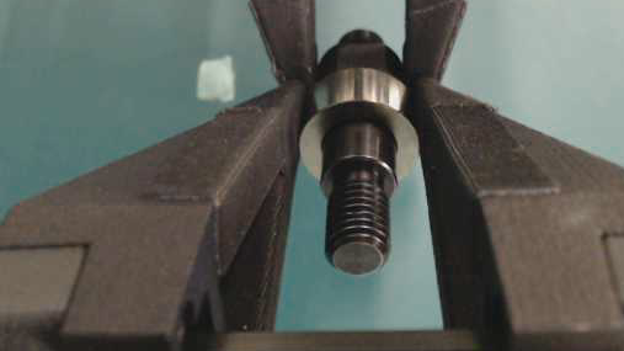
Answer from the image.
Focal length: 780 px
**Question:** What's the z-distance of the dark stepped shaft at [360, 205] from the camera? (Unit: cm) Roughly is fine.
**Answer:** From the viewpoint of this photo, the dark stepped shaft at [360, 205] is 15 centimeters away.

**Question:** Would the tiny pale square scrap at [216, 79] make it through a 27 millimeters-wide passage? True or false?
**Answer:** True

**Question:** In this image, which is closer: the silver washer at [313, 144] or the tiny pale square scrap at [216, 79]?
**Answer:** Comparing how far the silver washer at [313, 144] and the tiny pale square scrap at [216, 79] are from the camera, the nearer is the silver washer.

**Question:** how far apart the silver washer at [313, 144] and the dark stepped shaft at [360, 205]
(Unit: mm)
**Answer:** Straight-line distance, the silver washer at [313, 144] to the dark stepped shaft at [360, 205]: 23 millimeters.

